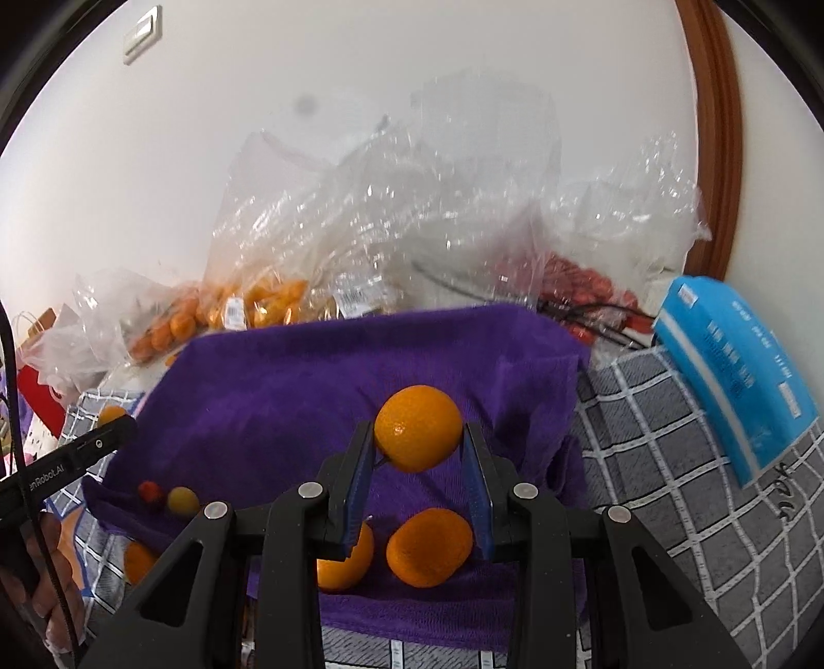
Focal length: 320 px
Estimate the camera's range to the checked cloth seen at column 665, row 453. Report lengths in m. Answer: 0.145 meters
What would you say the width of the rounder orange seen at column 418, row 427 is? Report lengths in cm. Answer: 3.1 centimeters
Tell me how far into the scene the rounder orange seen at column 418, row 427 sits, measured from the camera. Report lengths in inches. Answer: 4.1 inches
